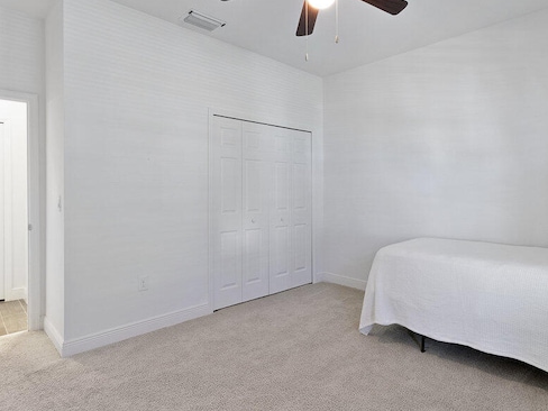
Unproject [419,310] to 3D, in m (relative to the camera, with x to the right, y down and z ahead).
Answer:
(1.09, 0.78, 2.51)

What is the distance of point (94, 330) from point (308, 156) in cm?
298

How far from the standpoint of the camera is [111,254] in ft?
9.55

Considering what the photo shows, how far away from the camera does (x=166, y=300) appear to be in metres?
3.23

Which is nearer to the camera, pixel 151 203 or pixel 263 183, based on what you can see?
pixel 151 203

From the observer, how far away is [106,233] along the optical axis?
289cm

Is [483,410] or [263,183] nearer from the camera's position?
[483,410]

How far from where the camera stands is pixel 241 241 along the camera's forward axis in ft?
12.5

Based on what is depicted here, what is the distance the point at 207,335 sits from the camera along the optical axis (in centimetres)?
299

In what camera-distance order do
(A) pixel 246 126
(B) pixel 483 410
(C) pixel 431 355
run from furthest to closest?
(A) pixel 246 126 > (C) pixel 431 355 > (B) pixel 483 410

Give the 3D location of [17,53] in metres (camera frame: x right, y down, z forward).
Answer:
(-2.14, -1.28, 3.06)

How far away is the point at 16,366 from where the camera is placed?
2559mm

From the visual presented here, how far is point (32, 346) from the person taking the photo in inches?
113

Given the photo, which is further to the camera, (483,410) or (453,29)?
(453,29)

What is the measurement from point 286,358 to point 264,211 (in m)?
1.85

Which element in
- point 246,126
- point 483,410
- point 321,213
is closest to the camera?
point 483,410

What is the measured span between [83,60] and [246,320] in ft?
8.44

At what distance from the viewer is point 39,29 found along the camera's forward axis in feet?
10.3

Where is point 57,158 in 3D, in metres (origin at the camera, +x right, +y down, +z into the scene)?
(-1.68, -0.37, 2.84)

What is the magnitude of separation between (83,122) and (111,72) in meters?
0.48

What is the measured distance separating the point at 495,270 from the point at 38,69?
13.0 ft

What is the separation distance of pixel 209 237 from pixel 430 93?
274cm

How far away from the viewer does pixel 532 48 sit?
2829mm
